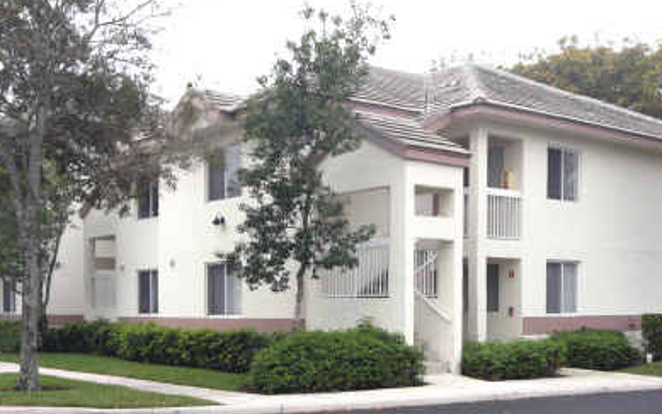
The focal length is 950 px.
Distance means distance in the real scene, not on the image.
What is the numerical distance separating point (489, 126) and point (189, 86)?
7490 millimetres

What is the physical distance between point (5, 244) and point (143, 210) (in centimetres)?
478

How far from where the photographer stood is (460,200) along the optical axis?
19732mm

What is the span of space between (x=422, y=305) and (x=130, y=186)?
6507 mm

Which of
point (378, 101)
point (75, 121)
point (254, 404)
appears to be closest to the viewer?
point (254, 404)

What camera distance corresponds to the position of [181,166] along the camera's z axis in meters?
19.5

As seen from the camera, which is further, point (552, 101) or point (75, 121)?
point (552, 101)

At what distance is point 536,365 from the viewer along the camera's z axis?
19438 mm

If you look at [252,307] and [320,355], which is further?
[252,307]

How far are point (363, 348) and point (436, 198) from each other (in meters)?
5.52

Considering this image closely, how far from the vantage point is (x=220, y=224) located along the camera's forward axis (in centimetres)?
2436

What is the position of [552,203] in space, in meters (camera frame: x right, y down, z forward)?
(5.36, -0.08, 23.04)

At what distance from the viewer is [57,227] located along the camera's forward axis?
28.8m

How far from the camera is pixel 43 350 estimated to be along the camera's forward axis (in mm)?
28929

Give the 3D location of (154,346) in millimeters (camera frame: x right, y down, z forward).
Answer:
(-4324, 3408, 23218)

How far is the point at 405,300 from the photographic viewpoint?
61.6 feet

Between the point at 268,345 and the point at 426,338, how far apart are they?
3.34 m

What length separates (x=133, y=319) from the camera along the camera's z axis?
28.3 metres

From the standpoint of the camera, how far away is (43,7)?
16.1 metres

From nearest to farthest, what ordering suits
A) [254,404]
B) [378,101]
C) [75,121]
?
1. [254,404]
2. [75,121]
3. [378,101]

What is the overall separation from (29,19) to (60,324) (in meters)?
19.7

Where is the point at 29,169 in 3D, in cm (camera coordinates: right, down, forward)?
(-536, -67, 1684)

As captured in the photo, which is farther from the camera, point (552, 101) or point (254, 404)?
point (552, 101)
